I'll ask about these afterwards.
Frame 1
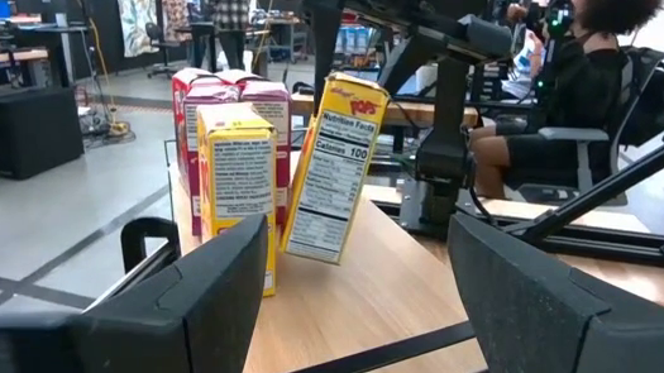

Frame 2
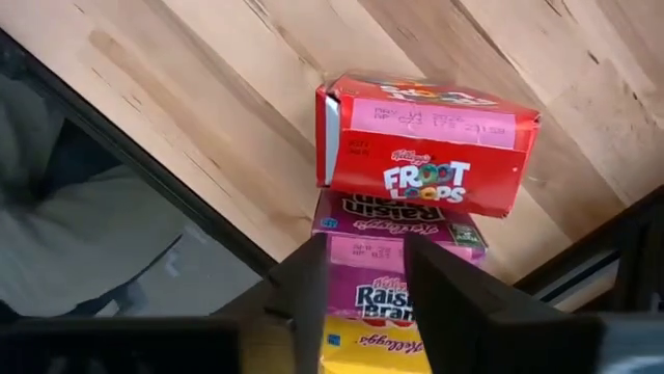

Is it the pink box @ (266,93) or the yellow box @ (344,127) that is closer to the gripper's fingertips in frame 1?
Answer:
yellow box
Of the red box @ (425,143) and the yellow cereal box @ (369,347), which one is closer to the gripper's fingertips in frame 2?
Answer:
red box
